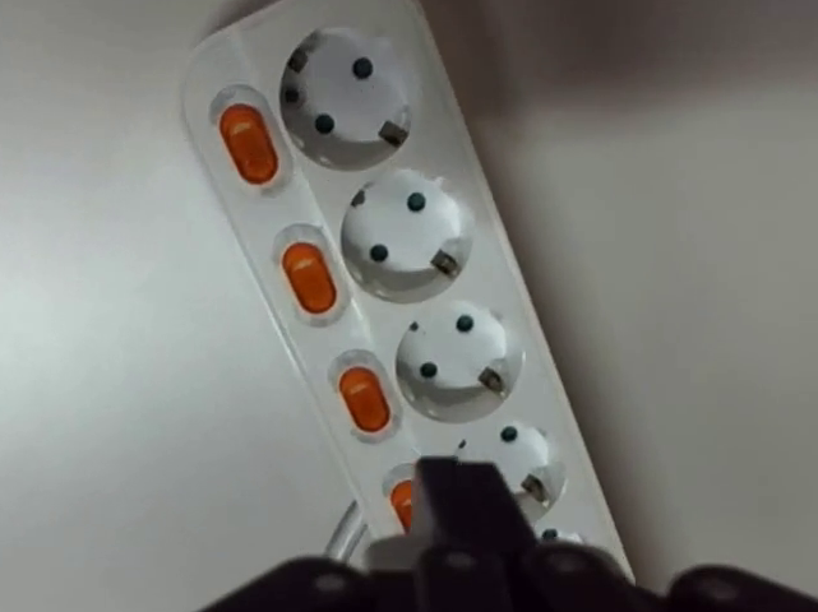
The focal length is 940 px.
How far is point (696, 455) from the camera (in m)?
0.357
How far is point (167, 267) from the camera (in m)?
0.315
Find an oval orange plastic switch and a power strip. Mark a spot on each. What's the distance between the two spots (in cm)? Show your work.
Oval orange plastic switch: pixel (245, 135), depth ~ 26.3 cm
Power strip: pixel (324, 119), depth ~ 28.1 cm
Gap across the image ~ 2.5 cm
Depth gap = 28.1 - 26.3 = 1.8 cm
Distance = sqrt(gap across the image**2 + depth gap**2) = sqrt(2.5**2 + 1.8**2) = 3.1 cm
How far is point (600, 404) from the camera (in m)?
0.346
